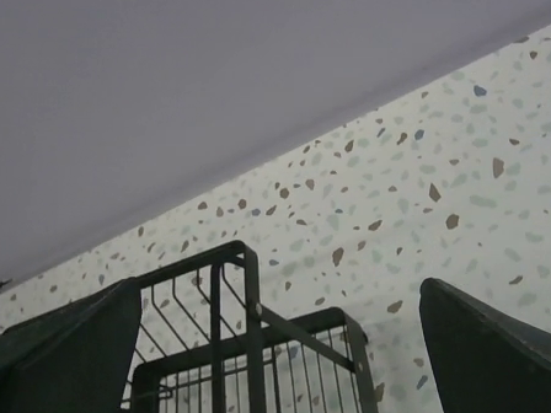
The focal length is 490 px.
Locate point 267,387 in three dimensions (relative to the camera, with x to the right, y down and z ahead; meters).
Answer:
(-0.009, 0.212, 0.556)

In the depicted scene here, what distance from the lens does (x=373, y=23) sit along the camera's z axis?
1.952ft

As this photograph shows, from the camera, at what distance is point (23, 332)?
0.10 m

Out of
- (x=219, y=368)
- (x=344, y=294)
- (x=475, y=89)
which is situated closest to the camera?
(x=219, y=368)

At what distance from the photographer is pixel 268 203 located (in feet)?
2.27

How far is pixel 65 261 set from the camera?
881mm

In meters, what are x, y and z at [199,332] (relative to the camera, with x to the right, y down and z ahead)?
(-0.102, 0.169, 0.644)

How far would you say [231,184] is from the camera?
75.0cm

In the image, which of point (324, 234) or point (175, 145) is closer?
point (324, 234)

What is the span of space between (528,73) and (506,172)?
139mm

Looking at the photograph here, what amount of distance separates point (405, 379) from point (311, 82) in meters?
0.39

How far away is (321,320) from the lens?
1.654 feet

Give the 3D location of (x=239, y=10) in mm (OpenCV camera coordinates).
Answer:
(-41, -224, 564)

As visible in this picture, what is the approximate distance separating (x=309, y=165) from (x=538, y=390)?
61.5 centimetres

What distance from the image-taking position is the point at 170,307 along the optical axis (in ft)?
2.27

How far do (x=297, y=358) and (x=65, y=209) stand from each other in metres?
0.49

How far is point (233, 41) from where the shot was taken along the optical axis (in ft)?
1.95

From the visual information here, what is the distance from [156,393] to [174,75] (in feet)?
1.32

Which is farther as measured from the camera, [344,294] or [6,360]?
[344,294]

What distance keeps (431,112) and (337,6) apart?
177mm

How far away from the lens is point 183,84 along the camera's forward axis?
0.64 m

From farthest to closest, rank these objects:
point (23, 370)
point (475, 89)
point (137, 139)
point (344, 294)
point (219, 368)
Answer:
point (137, 139)
point (475, 89)
point (344, 294)
point (219, 368)
point (23, 370)

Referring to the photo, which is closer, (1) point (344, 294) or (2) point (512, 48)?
(1) point (344, 294)
